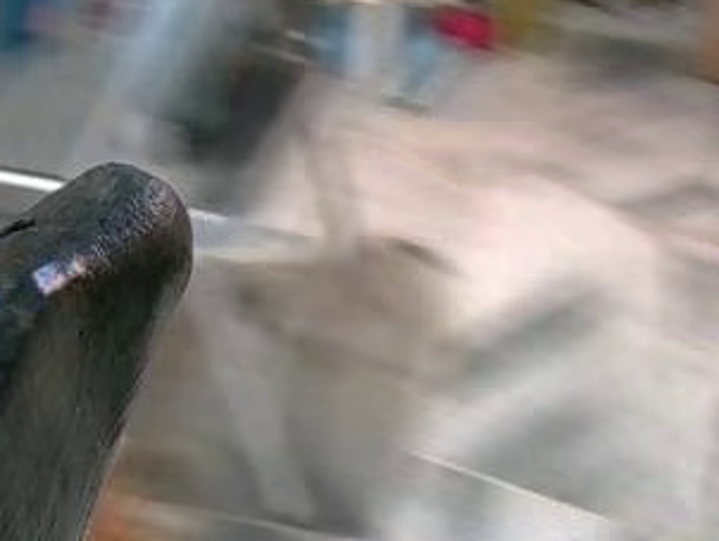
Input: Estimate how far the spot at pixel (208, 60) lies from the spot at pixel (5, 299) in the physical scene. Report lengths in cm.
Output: 88.4
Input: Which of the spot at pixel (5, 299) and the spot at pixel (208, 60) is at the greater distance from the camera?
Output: spot at pixel (208, 60)
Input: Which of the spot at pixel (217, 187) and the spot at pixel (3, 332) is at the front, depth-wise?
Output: spot at pixel (3, 332)
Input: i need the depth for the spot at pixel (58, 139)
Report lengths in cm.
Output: 97.3
